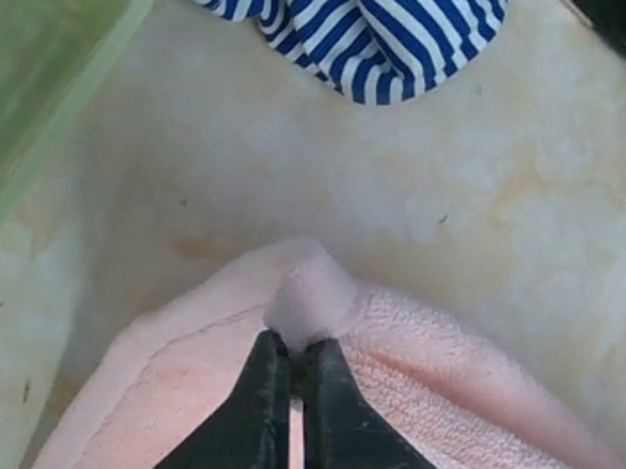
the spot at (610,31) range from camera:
36.2 centimetres
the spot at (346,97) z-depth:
32.7 centimetres
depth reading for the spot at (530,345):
36.3 centimetres
